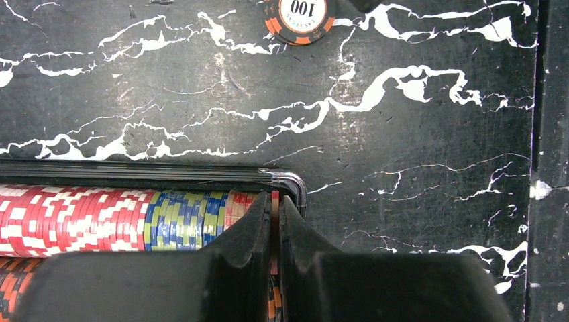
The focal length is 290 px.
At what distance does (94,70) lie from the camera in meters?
0.18

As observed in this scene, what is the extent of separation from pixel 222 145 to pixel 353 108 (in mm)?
87

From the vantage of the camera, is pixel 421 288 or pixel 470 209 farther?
pixel 470 209

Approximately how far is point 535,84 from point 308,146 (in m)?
0.15

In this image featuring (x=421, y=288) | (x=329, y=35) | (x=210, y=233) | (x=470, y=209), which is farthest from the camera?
(x=470, y=209)

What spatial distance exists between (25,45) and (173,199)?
0.441ft

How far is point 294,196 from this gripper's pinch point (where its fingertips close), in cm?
1.4

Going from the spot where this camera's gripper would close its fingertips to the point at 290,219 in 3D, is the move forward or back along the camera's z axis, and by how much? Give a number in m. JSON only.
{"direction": "back", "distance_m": 0.046}

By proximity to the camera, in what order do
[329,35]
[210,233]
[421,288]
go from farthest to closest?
[329,35] > [210,233] > [421,288]

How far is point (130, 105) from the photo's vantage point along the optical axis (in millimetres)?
181

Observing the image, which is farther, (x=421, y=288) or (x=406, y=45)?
(x=406, y=45)

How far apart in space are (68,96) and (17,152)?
50 millimetres

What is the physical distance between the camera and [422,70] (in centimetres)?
18.2

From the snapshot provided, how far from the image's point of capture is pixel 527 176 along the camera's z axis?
7.68 inches

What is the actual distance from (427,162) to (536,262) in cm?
11.6

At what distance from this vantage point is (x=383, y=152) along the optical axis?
7.48 inches

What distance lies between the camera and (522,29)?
0.18 meters

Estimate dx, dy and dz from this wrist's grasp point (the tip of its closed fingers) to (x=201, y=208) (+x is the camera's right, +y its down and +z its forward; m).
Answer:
(-0.038, 0.005, 0.001)

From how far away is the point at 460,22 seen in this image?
0.583 feet

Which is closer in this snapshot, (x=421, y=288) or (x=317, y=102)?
(x=421, y=288)

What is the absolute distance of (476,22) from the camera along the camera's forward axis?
0.18 metres

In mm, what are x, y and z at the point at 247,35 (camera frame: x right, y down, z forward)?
(-19, -78, 176)

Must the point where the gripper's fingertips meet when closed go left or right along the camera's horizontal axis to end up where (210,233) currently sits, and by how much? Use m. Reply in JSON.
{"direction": "left", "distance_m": 0.032}

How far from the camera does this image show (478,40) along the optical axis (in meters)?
0.18

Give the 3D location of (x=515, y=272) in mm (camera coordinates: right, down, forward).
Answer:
(171, 79, 207)

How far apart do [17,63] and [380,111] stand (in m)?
0.23

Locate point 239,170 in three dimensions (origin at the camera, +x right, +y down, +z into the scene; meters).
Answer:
(-0.023, 0.004, 0.169)
